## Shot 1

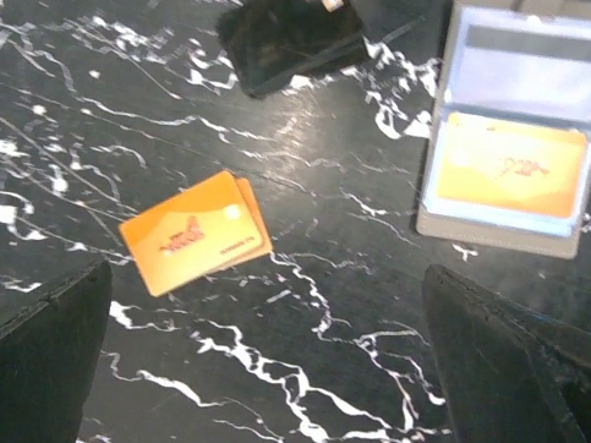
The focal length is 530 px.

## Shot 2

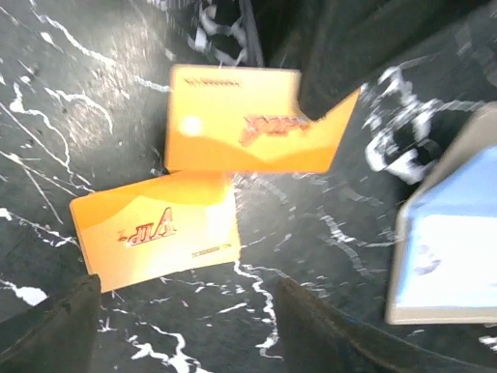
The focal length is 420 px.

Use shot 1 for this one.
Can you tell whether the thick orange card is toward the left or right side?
right
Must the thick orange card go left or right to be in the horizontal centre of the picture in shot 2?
right
